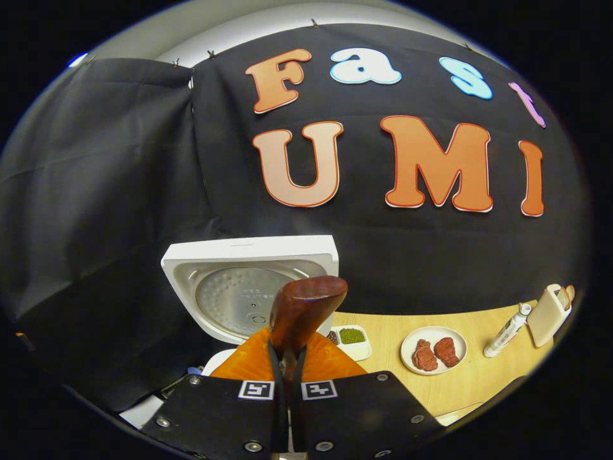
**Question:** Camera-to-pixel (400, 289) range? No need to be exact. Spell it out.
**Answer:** twenty-six inches

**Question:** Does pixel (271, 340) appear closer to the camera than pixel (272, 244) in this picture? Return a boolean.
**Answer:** true

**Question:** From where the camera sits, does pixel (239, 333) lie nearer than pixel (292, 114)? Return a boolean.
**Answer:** true

